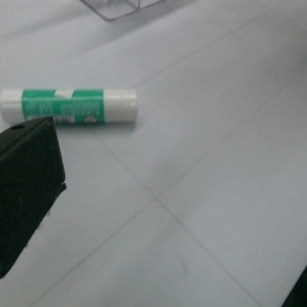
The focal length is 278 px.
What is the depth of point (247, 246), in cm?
19.0
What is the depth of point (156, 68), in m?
0.266
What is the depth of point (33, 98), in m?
0.195
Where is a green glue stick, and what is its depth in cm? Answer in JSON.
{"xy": [68, 106], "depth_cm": 20.0}
